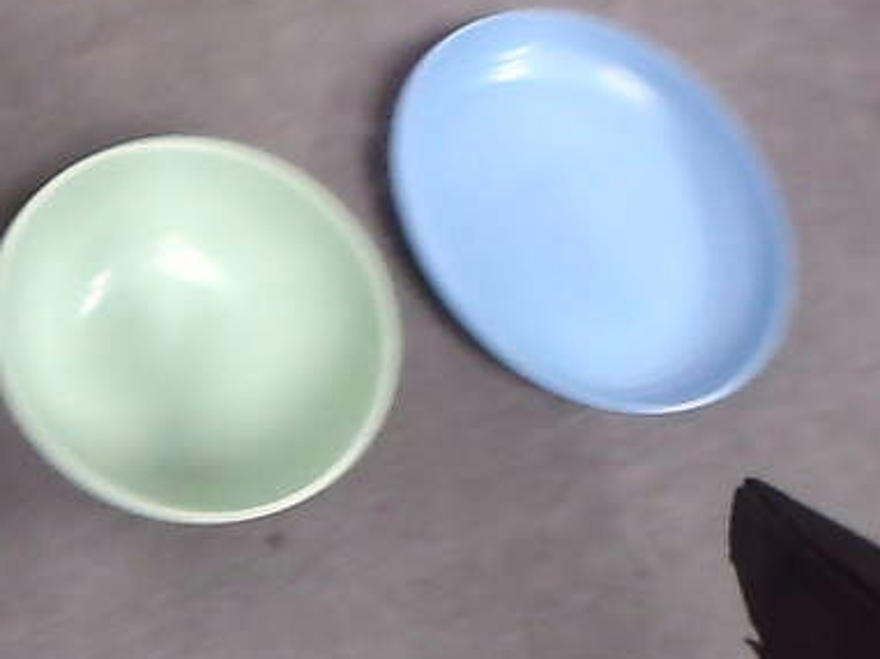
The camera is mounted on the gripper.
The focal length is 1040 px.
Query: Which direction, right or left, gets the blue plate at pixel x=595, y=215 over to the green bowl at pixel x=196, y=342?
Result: left
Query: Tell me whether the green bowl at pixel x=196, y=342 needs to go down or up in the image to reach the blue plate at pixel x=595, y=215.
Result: up
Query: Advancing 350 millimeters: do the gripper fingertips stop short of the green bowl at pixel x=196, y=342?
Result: no
